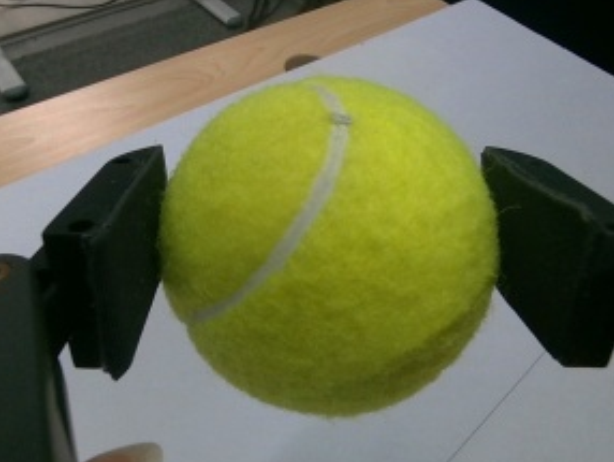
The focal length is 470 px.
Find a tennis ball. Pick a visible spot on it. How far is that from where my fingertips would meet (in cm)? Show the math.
Where the fingertips would meet: at (312, 199), depth ≈ 10.8 cm
Tennis ball: at (327, 231), depth ≈ 6.2 cm
Forward = object depth - fingertip depth = 6.2 - 10.8 = -4.6 cm
Right of the fingertips ≈ 0.0 cm
Down from the fingertips ≈ 0.6 cm
Total distance = sqrt(forward^2 + right^2 + down^2) = sqrt((-4.6)^2 + 0.0^2 + 0.6^2) = 4.6 cm
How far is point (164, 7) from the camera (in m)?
1.812
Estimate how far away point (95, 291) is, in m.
0.072
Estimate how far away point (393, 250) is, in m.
0.064
